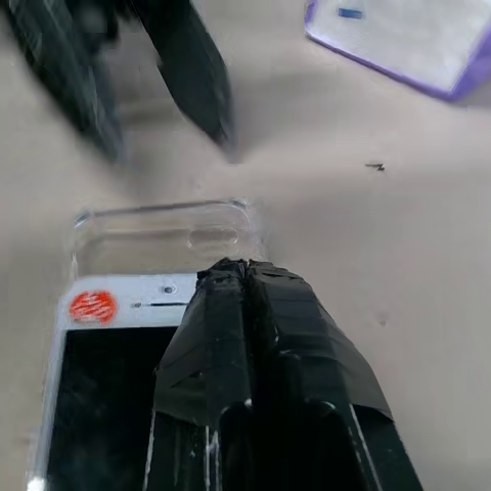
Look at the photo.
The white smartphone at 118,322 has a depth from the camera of 4.3 in.
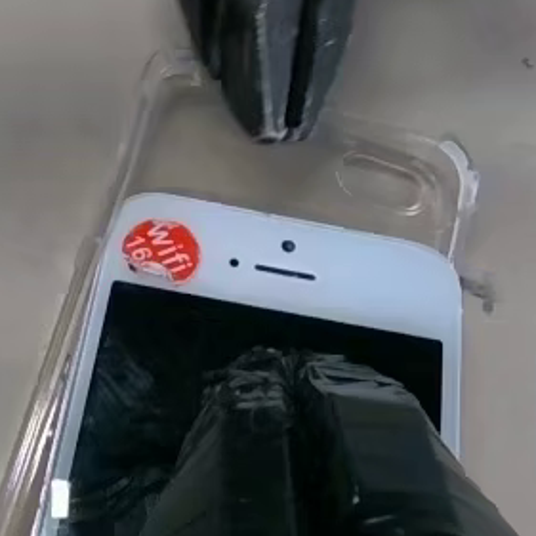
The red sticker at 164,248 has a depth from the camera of 4.4 in.
